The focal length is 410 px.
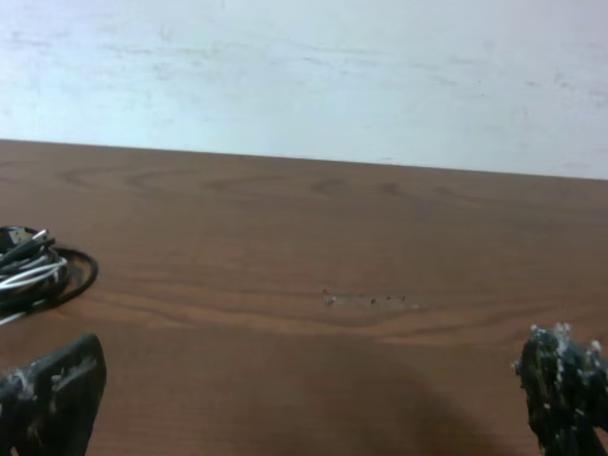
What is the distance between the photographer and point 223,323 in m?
0.33

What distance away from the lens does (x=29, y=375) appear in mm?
74

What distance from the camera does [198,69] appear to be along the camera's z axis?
0.56 meters

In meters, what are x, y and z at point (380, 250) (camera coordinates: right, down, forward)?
(0.080, 0.023, 0.427)

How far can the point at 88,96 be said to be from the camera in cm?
59.3

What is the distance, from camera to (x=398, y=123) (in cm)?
59.0

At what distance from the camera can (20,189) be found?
1.632ft

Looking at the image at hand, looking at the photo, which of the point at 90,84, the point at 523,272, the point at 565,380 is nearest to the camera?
the point at 565,380

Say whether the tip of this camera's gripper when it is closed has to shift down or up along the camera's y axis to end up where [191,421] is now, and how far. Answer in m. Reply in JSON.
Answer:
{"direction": "down", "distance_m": 0.087}

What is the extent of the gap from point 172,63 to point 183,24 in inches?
2.11

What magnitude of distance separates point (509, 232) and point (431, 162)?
0.614 ft

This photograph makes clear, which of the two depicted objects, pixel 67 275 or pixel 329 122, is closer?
pixel 67 275

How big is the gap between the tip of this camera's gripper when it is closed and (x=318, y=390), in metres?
0.20

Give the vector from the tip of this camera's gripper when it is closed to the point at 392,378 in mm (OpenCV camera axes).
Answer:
(63, 73, 199)

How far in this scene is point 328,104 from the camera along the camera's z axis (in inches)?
22.88

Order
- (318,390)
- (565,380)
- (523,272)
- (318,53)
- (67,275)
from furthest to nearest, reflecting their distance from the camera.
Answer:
(318,53), (523,272), (67,275), (318,390), (565,380)

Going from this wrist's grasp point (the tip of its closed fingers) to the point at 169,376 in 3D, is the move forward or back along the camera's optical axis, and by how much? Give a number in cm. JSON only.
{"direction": "forward", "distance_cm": 19.2}

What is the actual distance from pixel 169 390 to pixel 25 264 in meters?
0.16

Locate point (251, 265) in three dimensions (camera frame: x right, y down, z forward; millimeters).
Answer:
(-50, 36, 396)

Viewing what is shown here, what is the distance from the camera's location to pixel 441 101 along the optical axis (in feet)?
1.87

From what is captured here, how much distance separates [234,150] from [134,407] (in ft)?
1.41

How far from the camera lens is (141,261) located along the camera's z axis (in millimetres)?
392

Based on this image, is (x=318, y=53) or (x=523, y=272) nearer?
(x=523, y=272)

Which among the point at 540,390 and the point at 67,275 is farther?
the point at 67,275

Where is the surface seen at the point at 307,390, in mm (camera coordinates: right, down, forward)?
(2, 112, 282)

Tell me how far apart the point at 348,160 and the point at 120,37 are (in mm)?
357

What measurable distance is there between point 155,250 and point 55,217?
13.7 cm
